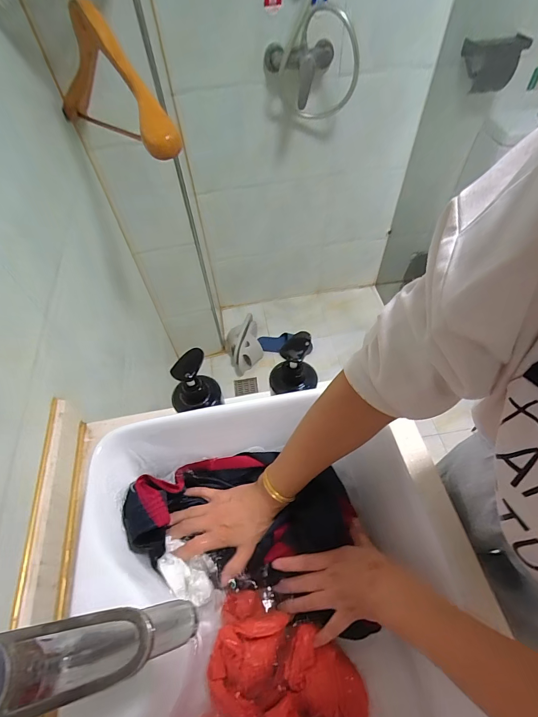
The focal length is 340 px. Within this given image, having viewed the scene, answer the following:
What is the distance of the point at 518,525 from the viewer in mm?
244

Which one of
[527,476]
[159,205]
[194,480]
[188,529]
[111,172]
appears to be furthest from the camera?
[159,205]

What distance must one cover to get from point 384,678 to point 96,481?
393 mm

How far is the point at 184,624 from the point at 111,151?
1052mm

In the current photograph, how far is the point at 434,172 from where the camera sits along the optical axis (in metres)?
1.532

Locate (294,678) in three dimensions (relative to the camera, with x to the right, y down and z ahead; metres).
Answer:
(0.027, 0.332, 0.304)

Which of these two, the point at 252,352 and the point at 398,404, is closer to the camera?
the point at 398,404

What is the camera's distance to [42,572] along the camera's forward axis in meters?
0.402

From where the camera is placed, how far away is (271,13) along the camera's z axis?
116.7 cm

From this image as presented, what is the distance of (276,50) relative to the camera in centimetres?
116.6

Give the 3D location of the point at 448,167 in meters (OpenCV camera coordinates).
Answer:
(0.761, -0.784, 1.534)

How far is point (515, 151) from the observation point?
0.691 ft

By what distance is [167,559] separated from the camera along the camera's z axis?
1.202 ft

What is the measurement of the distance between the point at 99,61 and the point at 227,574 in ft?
2.753

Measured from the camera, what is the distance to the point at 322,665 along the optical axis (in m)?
0.313

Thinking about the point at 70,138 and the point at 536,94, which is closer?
the point at 70,138

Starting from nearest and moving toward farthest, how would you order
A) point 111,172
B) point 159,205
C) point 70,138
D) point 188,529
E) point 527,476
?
point 527,476 → point 188,529 → point 70,138 → point 111,172 → point 159,205

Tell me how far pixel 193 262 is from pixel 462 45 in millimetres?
1164

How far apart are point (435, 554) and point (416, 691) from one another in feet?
0.473

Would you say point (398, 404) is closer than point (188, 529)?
Yes

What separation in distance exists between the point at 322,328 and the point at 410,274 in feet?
1.625

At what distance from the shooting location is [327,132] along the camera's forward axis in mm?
1361

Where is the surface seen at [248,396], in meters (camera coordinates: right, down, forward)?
(-0.036, 0.077, 0.613)
